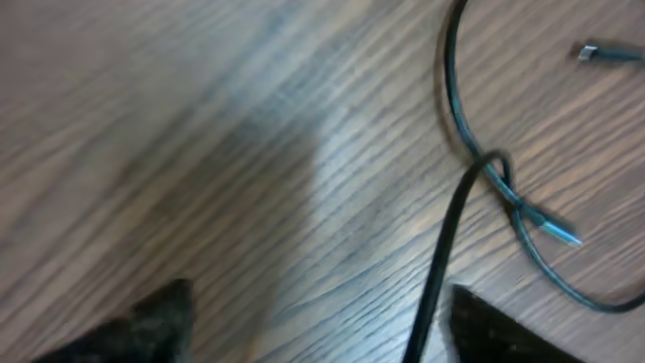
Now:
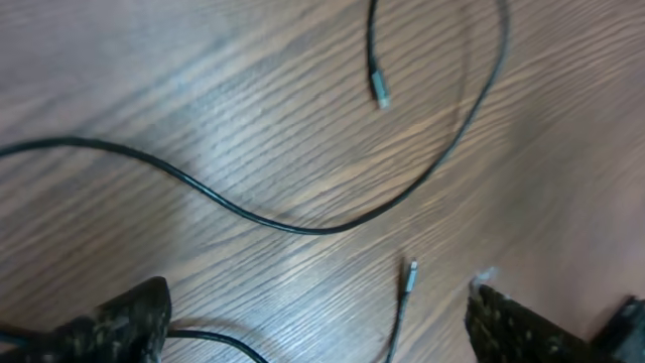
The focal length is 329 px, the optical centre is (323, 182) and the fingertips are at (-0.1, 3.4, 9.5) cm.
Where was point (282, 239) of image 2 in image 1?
[398, 287]
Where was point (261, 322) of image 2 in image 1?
out of view
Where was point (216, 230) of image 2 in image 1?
[307, 284]
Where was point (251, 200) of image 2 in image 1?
[348, 239]
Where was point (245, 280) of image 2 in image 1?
[353, 345]
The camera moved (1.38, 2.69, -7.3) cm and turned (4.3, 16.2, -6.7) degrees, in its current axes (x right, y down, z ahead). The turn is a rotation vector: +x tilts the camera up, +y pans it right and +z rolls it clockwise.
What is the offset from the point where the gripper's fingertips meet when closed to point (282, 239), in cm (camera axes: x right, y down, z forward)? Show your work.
Match in image 1: (398, 287)
Lens distortion: small
Corrected for the turn = (398, 287) rotated by (-4.3, -16.2, 6.7) degrees = (290, 315)
Shift in y = 315 - 239 = 76 px
Pixels from centre = 315 - 182 = 133 px
Depth = (focal length × move down - pixels from centre × move ahead) / shift = (329 × 2.69 - 133 × (-7.3)) / 76 = (885.01 - (-970.9)) / 76 = 1855.91 / 76 = 24.4 cm
Right of the camera = (x - centre x) × depth / focal length = (282 - 323) × 24.4 / 329 = -3.0 cm
Down from the camera = (y - centre y) × depth / focal length = (239 - 182) × 24.4 / 329 = 4.2 cm
From the fingertips = (right, down, depth) - fingertips = (-3.0, 4.2, 24.4) - (-0.1, 3.4, 9.5) = (-2.9, 0.8, 14.9) cm
Is that point where the fingertips would close? no
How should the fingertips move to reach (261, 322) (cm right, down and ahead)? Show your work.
Match in image 1: out of view, so can't triangulate
Depth by eye ≈ 24.2 cm
Right of the camera = (x - centre x) × depth / focal length = (261 - 323) × 24.2 / 329 = -4.6 cm
Down from the camera = (y - centre y) × depth / focal length = (322 - 182) × 24.2 / 329 = 10.3 cm
From the fingertips = (right, down, depth) - fingertips = (-4.6, 10.3, 24.2) - (-0.1, 3.4, 9.5) = (-4.5, 6.9, 14.7) cm
Is that point where the fingertips would close? no
